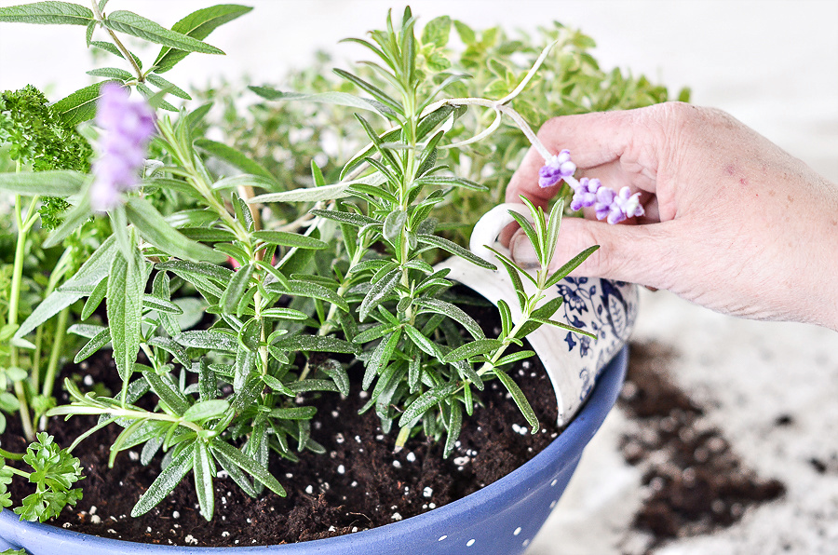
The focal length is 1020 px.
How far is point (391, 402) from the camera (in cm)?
43.9
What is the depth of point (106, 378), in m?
0.49
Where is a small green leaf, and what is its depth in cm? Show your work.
Position in the image: (155, 33)
Opposite edges: (107, 17), (223, 53)
Size in pixels = √((223 − 107)² + (53 − 17)²) = 121 px
True size ≈ 4.3 cm
Depth = focal length × true size / size in pixels = 1020 × 4.3 / 121 = 36.2 cm
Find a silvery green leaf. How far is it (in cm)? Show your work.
Position in the image: (126, 309)
Opposite edges: (124, 381), (135, 248)
Size in pixels = √((135 − 124)² + (381 − 248)²) = 133 px
True size ≈ 4.6 cm
Depth = focal length × true size / size in pixels = 1020 × 4.6 / 133 = 35.3 cm
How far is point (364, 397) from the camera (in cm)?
46.3
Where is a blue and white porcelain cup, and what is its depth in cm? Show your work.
Position in the image: (575, 311)
Opposite edges: (473, 231), (607, 363)
Size in pixels = √((607 − 473)² + (363 − 231)²) = 188 px
True size ≈ 8.2 cm
Depth = focal length × true size / size in pixels = 1020 × 8.2 / 188 = 44.5 cm
